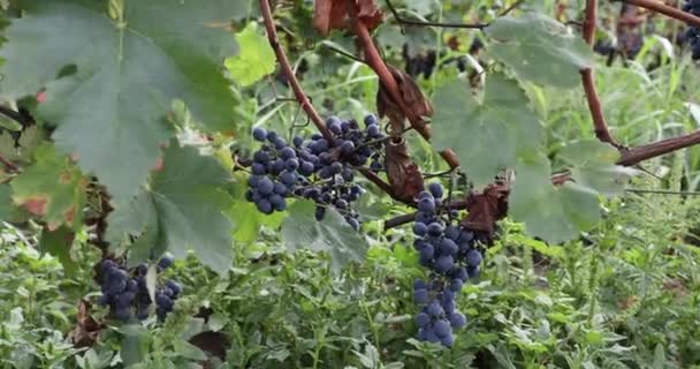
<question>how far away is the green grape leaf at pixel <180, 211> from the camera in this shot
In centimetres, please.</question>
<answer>around 154.6 centimetres</answer>
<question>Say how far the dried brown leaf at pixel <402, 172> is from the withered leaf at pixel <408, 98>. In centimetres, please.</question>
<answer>around 9.2 centimetres</answer>
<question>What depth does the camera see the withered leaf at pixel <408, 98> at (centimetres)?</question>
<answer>around 171.0 centimetres</answer>
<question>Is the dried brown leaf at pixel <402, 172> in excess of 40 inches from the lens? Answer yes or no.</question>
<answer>yes</answer>
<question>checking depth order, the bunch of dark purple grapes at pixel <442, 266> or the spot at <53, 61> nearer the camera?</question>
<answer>the spot at <53, 61></answer>
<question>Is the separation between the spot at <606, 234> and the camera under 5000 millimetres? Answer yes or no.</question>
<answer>yes</answer>
